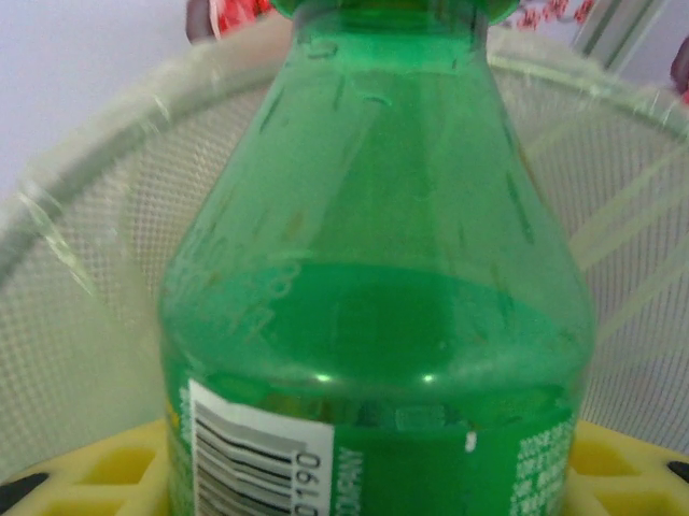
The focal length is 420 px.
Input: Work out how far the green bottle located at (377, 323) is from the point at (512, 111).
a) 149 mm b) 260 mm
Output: a)
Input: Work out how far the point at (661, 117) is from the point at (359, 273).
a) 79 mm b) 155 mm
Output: b)
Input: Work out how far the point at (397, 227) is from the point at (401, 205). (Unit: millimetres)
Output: 4 mm
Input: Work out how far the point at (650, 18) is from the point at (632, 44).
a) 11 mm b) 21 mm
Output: b)
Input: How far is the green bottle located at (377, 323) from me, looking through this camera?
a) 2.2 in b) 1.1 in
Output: a)
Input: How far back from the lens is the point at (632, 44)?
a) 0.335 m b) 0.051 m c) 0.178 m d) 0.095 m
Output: a)
